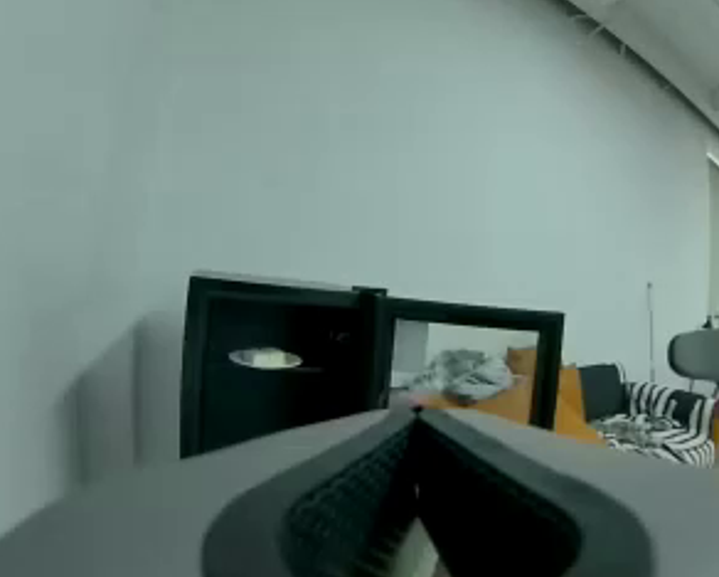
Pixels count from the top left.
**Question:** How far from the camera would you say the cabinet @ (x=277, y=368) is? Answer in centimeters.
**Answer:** Around 81.4 centimetres

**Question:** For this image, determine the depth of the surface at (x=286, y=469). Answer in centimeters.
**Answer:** Around 8.2 centimetres

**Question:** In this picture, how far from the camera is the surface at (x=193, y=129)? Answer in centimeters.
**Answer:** Around 106.0 centimetres

